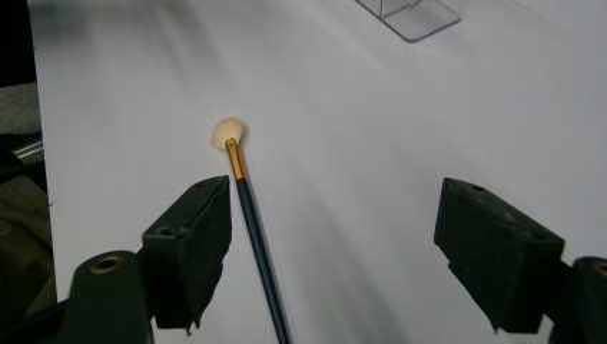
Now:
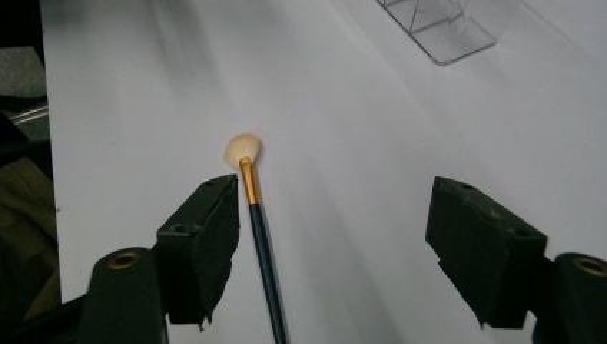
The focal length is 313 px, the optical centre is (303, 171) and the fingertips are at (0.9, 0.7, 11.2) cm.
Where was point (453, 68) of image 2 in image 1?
[423, 44]
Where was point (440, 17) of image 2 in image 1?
[406, 2]
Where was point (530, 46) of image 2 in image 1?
[494, 19]
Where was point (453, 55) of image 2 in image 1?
[421, 32]
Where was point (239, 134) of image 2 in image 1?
[225, 117]
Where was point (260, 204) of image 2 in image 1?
[248, 182]
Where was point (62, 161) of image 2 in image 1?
[54, 159]
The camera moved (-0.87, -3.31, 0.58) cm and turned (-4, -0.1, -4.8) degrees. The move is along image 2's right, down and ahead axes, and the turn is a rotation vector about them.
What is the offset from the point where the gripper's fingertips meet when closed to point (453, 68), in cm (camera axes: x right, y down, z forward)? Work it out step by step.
Same point in image 1: (423, 44)
Lens distortion: small
With the camera's turn undone = (423, 44) rotated by (4, 0.1, 4.8) degrees = (439, 29)
Parallax in y = 29 - 68 = -39 px
Pixels from centre = 29 - 171 = -142 px
Depth = (focal length * move down - pixels from centre * move ahead) / parallax = (313 * (-3.31) - (-142) * 0.58) / (-39) = (-1036.03 - (-82.36)) / (-39) = -953.67 / (-39) = 24.5 cm
Right of the camera ≈ 11.9 cm
Down from the camera ≈ -8.2 cm
From the fingertips = (right, down, depth) - fingertips = (11.9, -8.2, 24.5) - (0.9, 0.7, 11.2) = (11.0, -8.9, 13.3) cm
Is that point where the fingertips would close? no
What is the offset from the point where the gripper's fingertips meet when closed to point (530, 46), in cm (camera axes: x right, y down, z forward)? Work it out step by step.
Same point in image 1: (494, 19)
Lens distortion: small
With the camera's turn undone = (494, 19) rotated by (4, 0.1, 4.8) degrees = (515, 8)
Parallax in y = 8 - 46 = -38 px
Pixels from centre = 8 - 171 = -163 px
Depth = (focal length * move down - pixels from centre * move ahead) / parallax = (313 * (-3.31) - (-163) * 0.58) / (-38) = (-1036.03 - (-94.54)) / (-38) = -941.49 / (-38) = 24.8 cm
Right of the camera ≈ 18.2 cm
Down from the camera ≈ -10.1 cm
From the fingertips = (right, down, depth) - fingertips = (18.2, -10.1, 24.8) - (0.9, 0.7, 11.2) = (17.3, -10.8, 13.6) cm
Is that point where the fingertips would close? no
